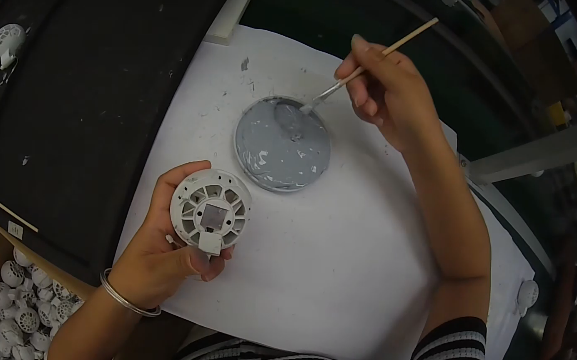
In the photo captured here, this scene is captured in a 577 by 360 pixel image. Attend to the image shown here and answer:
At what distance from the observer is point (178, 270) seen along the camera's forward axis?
166 millimetres

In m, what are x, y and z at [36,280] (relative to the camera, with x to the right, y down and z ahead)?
(-0.556, 0.221, 0.332)

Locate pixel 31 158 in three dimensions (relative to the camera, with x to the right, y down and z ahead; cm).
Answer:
(-29.1, -3.6, 18.3)

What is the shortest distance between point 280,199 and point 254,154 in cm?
5.4

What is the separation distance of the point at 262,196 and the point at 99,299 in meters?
0.189

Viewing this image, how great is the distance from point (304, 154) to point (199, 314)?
7.66 inches

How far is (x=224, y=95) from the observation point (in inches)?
10.46

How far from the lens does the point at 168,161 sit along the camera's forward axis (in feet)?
0.785

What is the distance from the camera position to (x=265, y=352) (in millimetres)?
284

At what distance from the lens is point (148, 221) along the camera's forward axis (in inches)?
6.69

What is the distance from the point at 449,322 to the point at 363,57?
0.260m

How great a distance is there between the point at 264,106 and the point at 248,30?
4.82 inches

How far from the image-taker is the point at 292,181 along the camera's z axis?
254mm

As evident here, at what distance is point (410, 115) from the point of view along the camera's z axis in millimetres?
179

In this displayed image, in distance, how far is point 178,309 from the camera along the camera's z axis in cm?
21.4

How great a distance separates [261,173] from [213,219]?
86 millimetres

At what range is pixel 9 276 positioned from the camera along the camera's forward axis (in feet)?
0.882

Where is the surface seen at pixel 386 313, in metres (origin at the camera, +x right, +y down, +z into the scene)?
(0.129, 0.156, 0.268)
